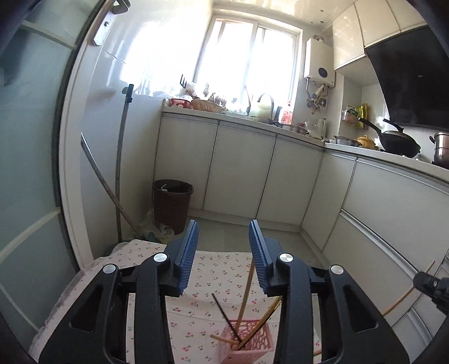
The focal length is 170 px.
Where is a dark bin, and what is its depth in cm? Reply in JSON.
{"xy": [172, 202], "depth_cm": 94.7}
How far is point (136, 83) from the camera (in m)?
0.64
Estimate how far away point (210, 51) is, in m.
1.53
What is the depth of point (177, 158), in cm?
116.3
